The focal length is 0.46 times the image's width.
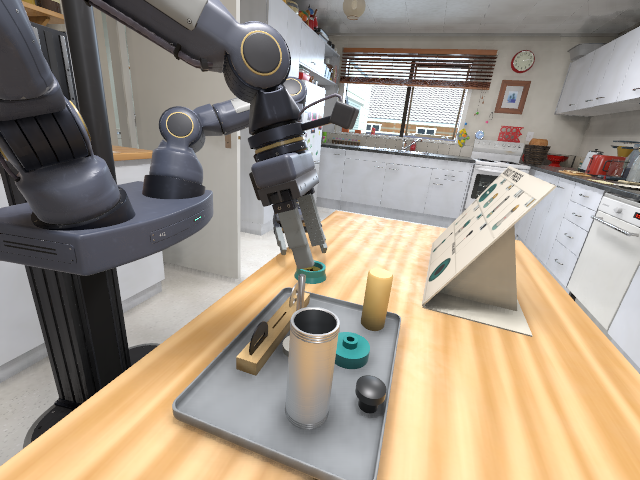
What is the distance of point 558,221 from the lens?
8.969ft

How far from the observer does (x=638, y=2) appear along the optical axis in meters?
2.748

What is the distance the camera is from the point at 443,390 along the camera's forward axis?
1.362ft

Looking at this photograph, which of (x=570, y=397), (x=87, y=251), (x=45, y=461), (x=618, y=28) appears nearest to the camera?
(x=45, y=461)

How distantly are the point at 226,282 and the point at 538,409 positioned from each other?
2.062 meters

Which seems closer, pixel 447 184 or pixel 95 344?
pixel 95 344

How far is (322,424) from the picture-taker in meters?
0.348

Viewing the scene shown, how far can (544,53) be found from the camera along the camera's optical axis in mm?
3736

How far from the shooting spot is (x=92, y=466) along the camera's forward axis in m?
0.290

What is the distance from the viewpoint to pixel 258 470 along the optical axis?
0.300 m

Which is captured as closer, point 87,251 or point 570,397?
point 570,397

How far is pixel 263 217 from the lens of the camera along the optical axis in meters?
3.134

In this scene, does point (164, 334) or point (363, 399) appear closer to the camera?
point (363, 399)

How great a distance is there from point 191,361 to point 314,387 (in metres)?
0.203

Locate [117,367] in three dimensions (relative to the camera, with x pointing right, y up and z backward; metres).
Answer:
(-0.653, -0.411, -0.994)

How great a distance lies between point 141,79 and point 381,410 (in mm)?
2394

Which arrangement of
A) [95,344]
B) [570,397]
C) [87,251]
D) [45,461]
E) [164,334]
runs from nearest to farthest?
[45,461]
[570,397]
[87,251]
[95,344]
[164,334]

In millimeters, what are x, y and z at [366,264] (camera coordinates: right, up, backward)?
(119, -63, -791)

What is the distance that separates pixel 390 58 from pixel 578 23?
79.93 inches

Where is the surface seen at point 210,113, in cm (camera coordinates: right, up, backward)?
(-30.5, 35.2, -85.7)

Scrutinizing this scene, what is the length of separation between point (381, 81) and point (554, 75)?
6.861ft

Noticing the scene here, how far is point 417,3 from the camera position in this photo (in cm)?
317.5

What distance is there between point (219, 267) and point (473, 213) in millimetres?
1894
